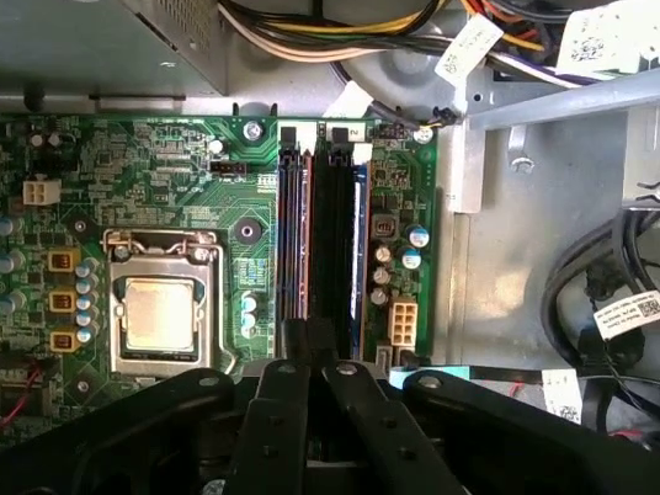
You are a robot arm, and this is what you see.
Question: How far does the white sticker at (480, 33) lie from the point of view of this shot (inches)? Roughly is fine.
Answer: 7

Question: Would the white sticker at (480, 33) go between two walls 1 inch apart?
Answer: Yes

